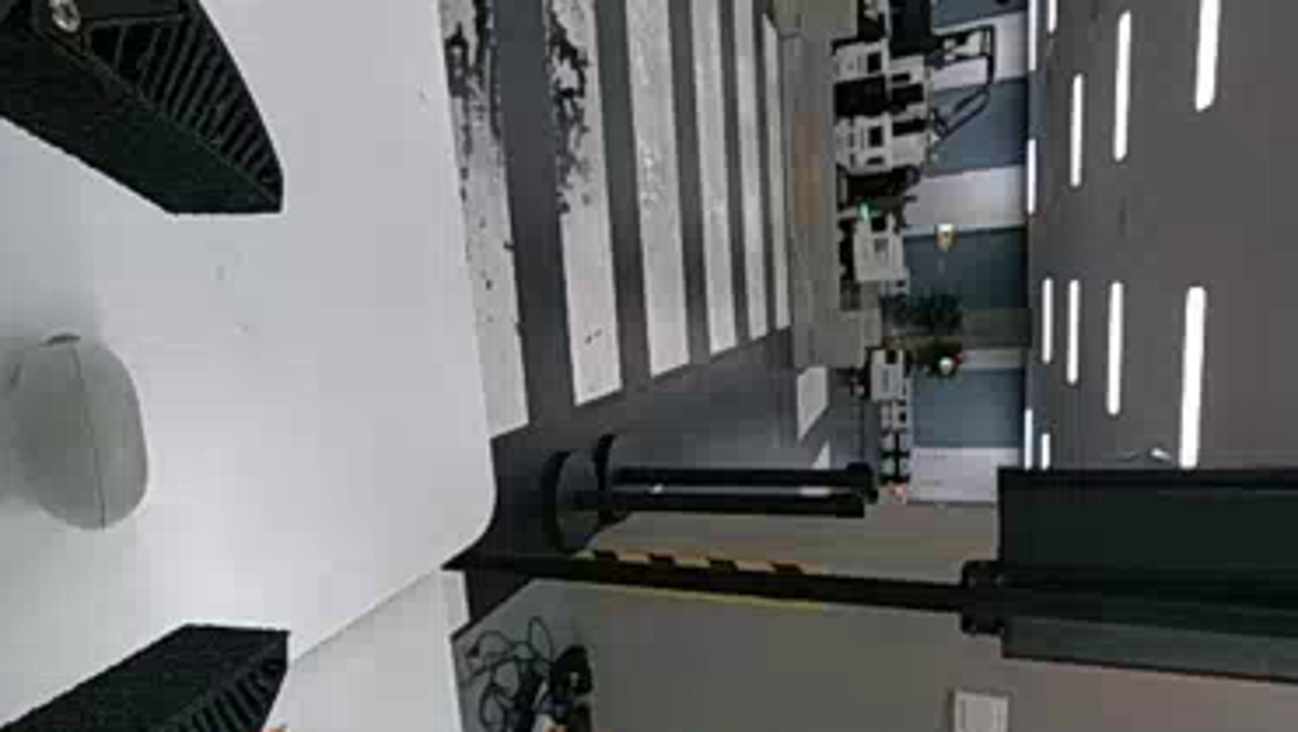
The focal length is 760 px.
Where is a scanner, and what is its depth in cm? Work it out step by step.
Location: (85, 436)
Edge pixels: (61, 333), (93, 527)
Size in the image = sqrt((93 - 61)^2 + (527 - 333)^2) = 197 px
Actual size ≈ 6.6 cm
Depth = focal length * actual size / size in the image = 760 * 6.6 / 197 = 25.5 cm
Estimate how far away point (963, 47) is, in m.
10.029
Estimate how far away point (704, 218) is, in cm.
389.4
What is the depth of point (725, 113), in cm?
429.4
